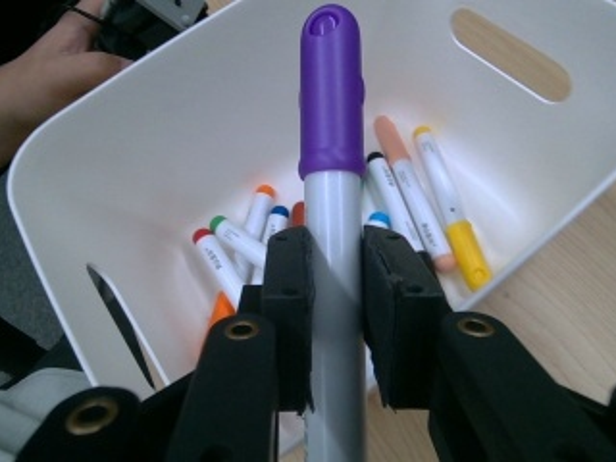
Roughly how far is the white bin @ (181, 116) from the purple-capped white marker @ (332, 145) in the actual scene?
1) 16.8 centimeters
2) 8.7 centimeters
1)
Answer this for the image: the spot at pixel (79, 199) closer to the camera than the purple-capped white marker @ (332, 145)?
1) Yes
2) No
2)
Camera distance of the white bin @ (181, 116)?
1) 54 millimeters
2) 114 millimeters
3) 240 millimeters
3)
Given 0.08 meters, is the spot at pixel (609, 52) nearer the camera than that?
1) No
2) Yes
1)
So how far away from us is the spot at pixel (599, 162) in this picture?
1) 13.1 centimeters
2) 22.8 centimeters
2)
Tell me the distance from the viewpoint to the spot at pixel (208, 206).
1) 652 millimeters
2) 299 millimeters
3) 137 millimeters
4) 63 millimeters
2)
